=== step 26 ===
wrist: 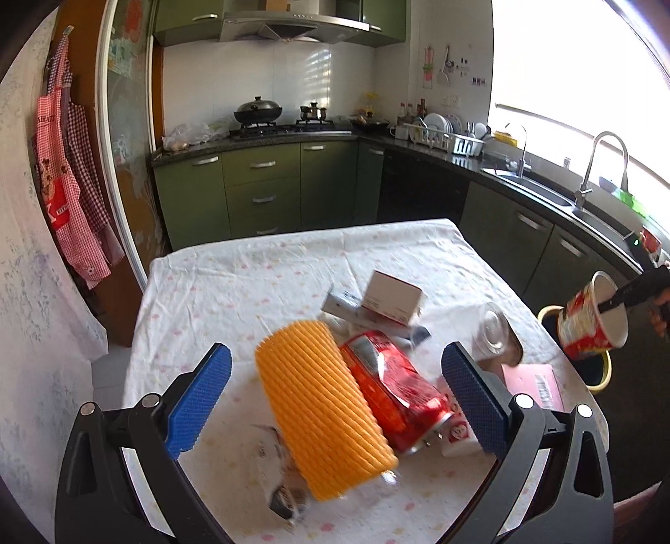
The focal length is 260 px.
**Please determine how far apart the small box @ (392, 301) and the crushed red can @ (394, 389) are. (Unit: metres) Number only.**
0.081

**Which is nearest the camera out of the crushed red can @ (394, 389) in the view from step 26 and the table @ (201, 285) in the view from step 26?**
crushed red can

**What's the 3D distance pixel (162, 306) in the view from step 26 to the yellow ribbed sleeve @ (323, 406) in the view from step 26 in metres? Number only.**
0.294

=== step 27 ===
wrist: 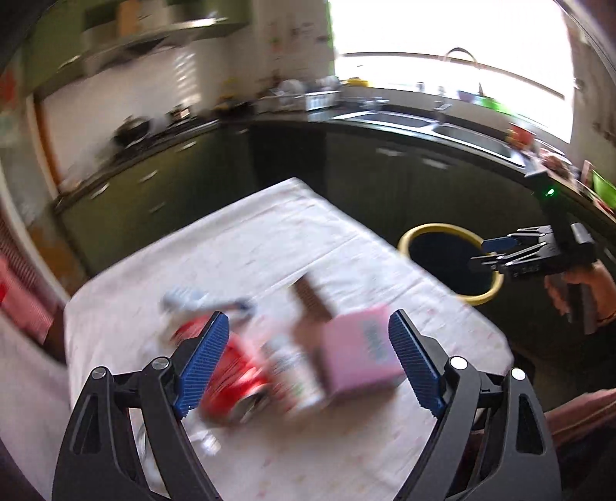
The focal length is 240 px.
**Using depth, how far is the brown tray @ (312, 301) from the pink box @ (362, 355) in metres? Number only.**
0.076

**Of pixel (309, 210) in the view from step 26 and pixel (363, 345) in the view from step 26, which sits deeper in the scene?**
pixel (309, 210) in the view from step 26

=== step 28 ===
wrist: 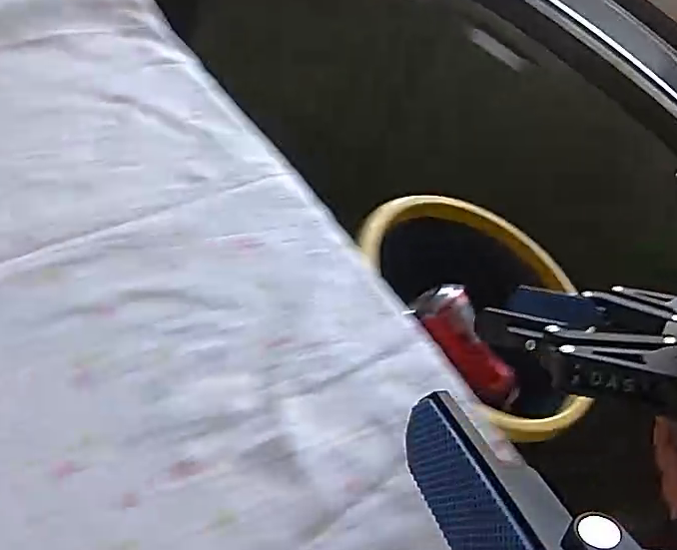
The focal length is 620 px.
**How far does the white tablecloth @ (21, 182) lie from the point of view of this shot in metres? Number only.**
0.301

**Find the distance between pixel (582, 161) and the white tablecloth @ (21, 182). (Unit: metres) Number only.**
0.686

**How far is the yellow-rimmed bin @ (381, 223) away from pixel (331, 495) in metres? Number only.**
0.258

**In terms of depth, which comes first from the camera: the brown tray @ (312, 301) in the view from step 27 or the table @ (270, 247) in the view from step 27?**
brown tray

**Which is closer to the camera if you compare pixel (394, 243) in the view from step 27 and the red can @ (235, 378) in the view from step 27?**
red can @ (235, 378) in the view from step 27

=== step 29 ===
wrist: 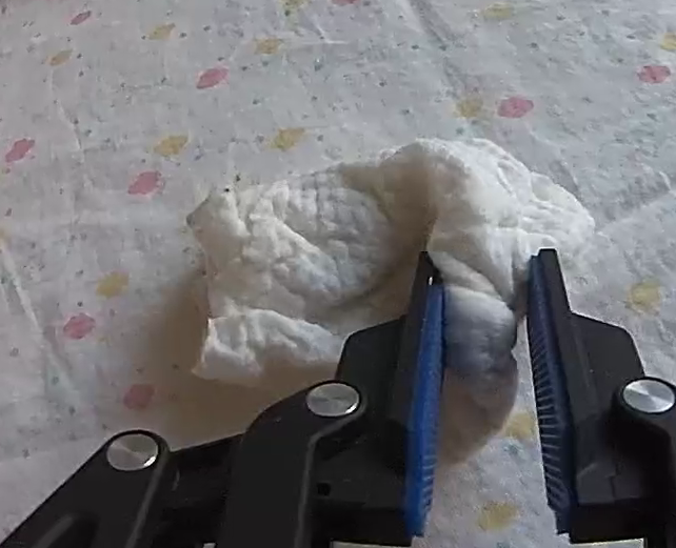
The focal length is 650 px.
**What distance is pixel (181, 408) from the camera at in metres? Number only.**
0.145

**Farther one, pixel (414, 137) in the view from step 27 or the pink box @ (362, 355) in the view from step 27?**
pixel (414, 137) in the view from step 27

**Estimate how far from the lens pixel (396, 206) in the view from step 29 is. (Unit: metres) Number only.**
0.130

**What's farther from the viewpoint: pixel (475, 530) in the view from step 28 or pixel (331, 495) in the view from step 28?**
pixel (331, 495) in the view from step 28

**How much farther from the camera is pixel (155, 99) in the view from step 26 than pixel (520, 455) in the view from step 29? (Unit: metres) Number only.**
0.917

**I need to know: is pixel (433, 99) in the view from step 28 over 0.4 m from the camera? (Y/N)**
Y

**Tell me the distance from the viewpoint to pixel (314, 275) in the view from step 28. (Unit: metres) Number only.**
0.350

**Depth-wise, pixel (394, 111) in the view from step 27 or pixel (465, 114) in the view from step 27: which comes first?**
pixel (465, 114) in the view from step 27

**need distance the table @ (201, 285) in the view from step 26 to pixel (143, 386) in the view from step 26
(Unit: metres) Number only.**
0.180

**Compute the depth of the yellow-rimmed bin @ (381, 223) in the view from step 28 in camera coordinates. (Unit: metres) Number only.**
0.482

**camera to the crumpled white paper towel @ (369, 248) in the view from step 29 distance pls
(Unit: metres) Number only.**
0.130

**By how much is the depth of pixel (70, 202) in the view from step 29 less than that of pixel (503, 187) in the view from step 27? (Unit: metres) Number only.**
0.343

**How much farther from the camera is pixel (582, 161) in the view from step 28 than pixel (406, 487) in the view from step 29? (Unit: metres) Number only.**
0.685

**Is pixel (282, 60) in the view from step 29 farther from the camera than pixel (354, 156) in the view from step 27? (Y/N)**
N

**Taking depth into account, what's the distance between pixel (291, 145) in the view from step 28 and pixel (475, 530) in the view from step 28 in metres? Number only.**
0.959

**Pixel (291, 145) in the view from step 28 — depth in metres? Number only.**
1.013

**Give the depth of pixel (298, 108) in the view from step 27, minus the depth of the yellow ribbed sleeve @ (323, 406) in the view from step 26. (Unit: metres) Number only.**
1.056

